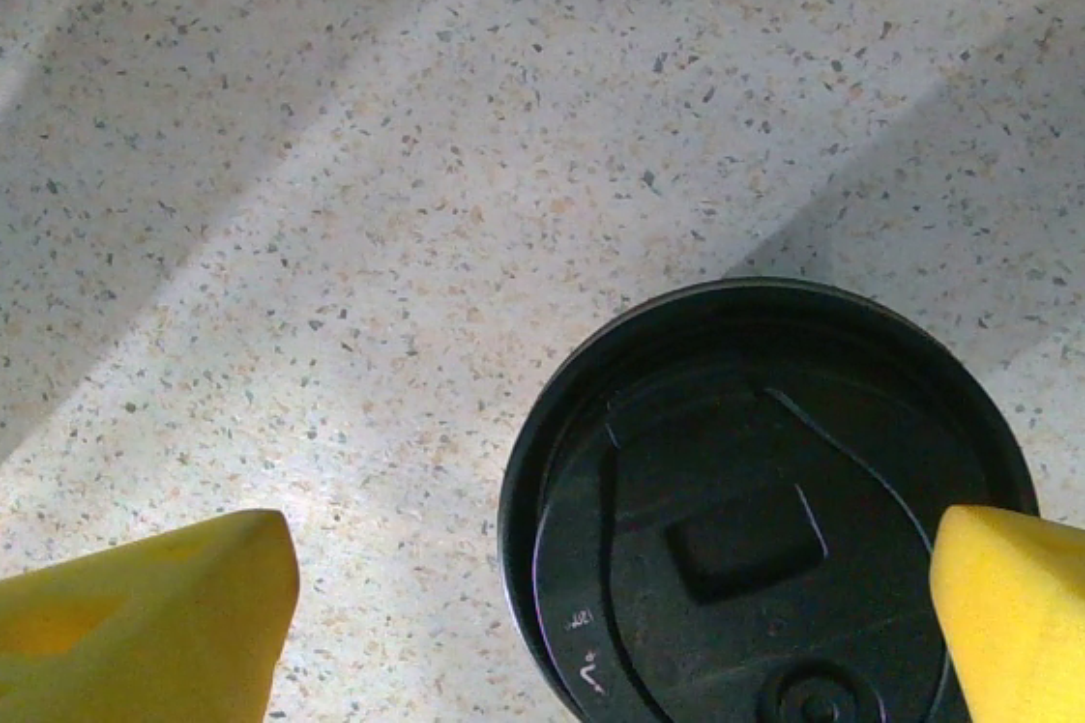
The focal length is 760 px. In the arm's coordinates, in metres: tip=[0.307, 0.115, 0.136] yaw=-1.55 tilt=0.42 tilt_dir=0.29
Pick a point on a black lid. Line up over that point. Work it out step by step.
Black lid: pixel (737, 472)
Where the gripper would land: (627, 489)
Gap right in the picture ≈ 0.016 m
Gap up in the picture ≈ 0.003 m
Picture right, in the arm's axes = (cos(yaw), sin(yaw)) = (cos(-1.55), sin(-1.55)) = (0.021, -1.000)
Picture up, in the arm's axes = (-sin(yaw), cos(yaw)) = (1.000, 0.021)
Move = gap right · picture right + gap up · picture up = 0.016 · (0.021, -1.000) + 0.003 · (1.000, 0.021) = (0.003, -0.016) m
New position = tip + move = (0.307, 0.115) + (0.003, -0.016) = (0.310, 0.099) m
Distance to move = √(0.003² + (-0.016)²) = 0.016 m
Lined up before moving (within 0.02 m)? 0.016 < 0.02, so yes
